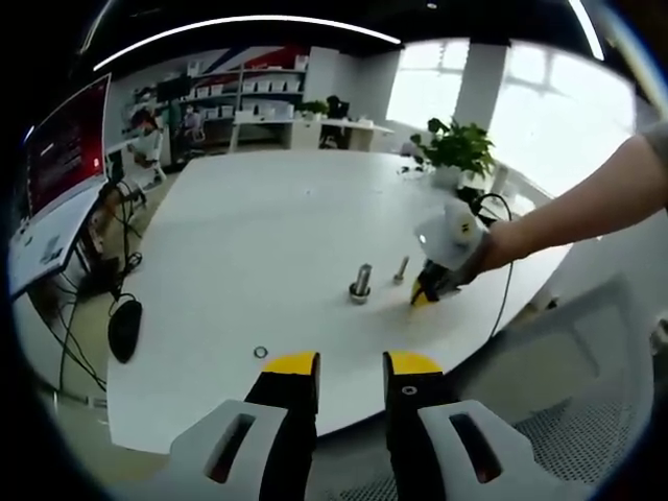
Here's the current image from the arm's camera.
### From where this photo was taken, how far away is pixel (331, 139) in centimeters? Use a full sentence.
Measured from the camera, pixel (331, 139) is 359.2 centimetres away.

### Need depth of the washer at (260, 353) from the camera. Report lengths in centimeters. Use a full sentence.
The depth of the washer at (260, 353) is 25.9 centimetres.

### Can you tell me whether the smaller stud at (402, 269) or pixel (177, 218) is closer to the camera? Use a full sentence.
Out of the smaller stud at (402, 269) and pixel (177, 218), closest to the camera is the smaller stud at (402, 269).

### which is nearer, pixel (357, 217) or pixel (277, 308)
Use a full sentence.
Pixel (357, 217) and pixel (277, 308) differ in depth, and the closer of them is pixel (277, 308).

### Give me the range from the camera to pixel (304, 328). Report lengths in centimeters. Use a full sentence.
In this image, the depth of pixel (304, 328) is roughly 30.3 centimetres.

